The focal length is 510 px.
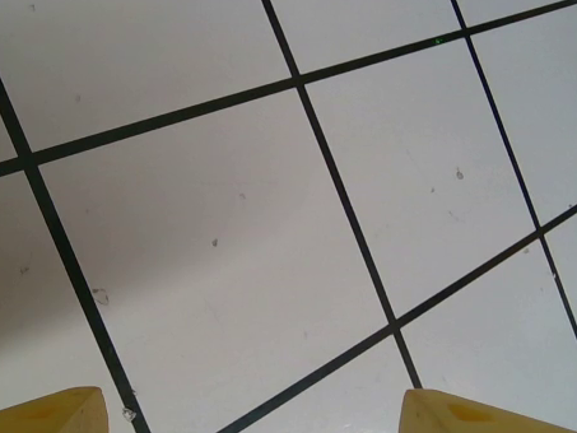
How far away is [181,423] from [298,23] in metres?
0.15

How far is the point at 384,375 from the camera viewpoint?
0.19 m

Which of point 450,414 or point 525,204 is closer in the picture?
point 450,414

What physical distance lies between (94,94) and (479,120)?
17.0cm

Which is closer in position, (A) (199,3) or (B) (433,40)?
(A) (199,3)

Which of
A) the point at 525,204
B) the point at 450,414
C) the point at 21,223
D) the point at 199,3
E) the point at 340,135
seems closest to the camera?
the point at 450,414

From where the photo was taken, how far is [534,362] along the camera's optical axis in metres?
0.23

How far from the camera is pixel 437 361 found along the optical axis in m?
0.20

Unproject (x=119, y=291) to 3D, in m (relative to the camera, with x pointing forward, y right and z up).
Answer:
(0.146, -0.050, -0.022)

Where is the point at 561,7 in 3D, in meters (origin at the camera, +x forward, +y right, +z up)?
(0.284, 0.145, 0.112)

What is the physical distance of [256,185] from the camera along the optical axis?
175 millimetres

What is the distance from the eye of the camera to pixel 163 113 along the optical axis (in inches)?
6.35

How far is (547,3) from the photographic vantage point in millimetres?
277

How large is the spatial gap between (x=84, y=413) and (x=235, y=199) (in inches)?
3.90

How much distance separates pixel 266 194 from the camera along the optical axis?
17.6 centimetres

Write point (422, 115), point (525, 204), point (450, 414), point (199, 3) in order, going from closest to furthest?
point (450, 414), point (199, 3), point (422, 115), point (525, 204)

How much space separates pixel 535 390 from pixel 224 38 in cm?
19.9

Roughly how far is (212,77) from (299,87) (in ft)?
0.12

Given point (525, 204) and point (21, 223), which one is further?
point (525, 204)

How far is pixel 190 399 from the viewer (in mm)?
152

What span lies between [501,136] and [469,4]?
0.211 feet

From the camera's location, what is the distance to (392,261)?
0.656 ft

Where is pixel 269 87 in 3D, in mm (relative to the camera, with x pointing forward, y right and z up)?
(183, -7, 47)
